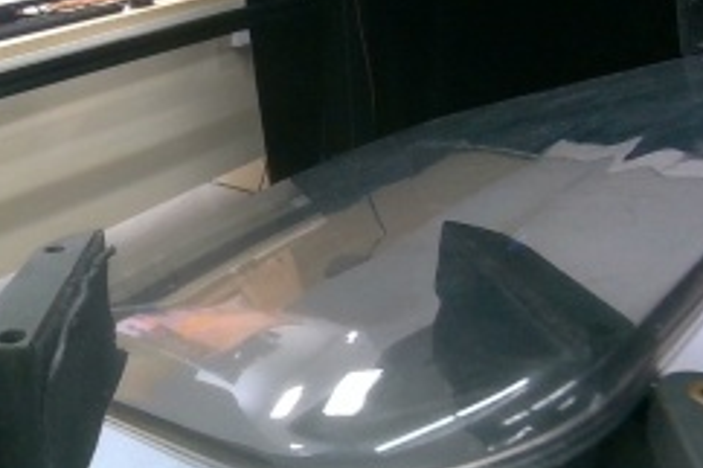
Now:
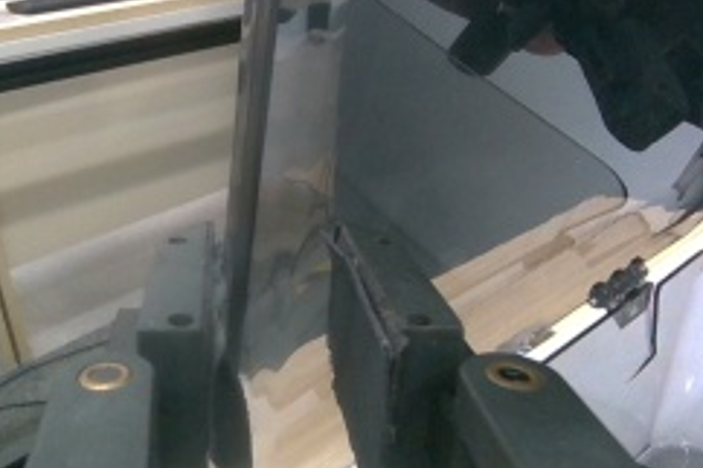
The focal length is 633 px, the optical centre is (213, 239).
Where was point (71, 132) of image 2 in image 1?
[14, 156]
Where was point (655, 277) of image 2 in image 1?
hidden
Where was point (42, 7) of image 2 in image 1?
out of view
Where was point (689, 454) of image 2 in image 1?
hidden
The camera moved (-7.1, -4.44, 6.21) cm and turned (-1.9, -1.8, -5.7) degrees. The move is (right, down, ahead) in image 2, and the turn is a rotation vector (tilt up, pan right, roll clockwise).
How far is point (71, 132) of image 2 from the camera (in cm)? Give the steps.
Match in image 1: (14, 156)
Lens distortion: small
With the camera's turn undone = (14, 156) rotated by (1.9, 1.8, 5.7) degrees = (45, 117)
Disparity in x = 45 - 71 = -26 px
Pixels from centre = 45 - 213 = -168 px
Depth = (focal length * move right - pixels from centre * move ahead) / disparity = (633 * (-7.1) - (-168) * 6.21) / (-26) = (-4494.3 - (-1043.28)) / (-26) = -3451.02 / (-26) = 132.7 cm
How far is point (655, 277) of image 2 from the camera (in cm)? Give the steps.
Match in image 1: hidden, so can't triangulate
Depth ~ 21.2 cm
